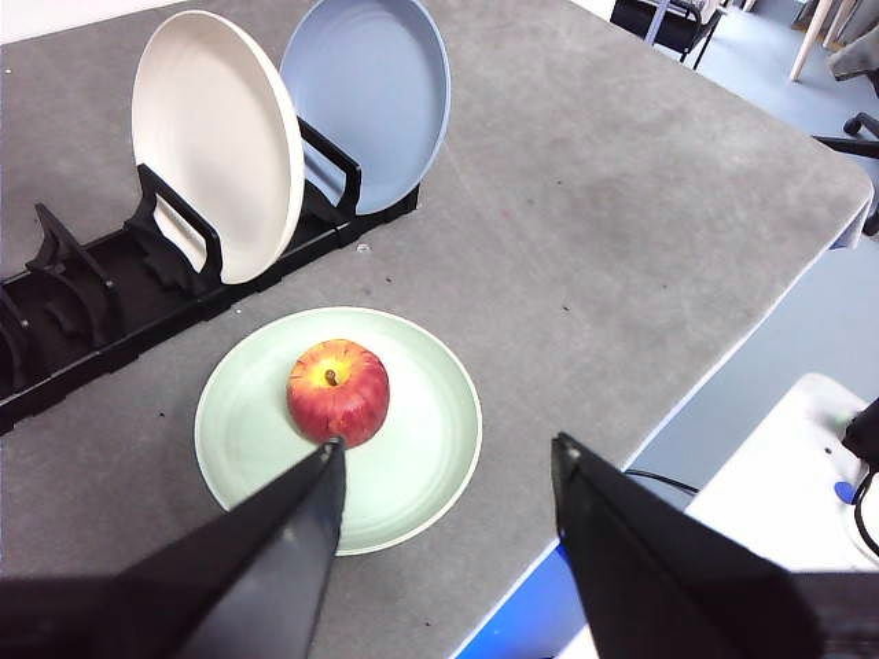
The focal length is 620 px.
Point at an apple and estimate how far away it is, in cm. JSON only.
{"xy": [338, 391], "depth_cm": 41.9}
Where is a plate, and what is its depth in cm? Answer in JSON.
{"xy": [419, 467], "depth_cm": 45.1}
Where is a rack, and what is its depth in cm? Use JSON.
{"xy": [81, 308], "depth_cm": 47.7}
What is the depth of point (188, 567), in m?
0.081
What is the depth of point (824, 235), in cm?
70.3
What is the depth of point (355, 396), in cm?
42.3
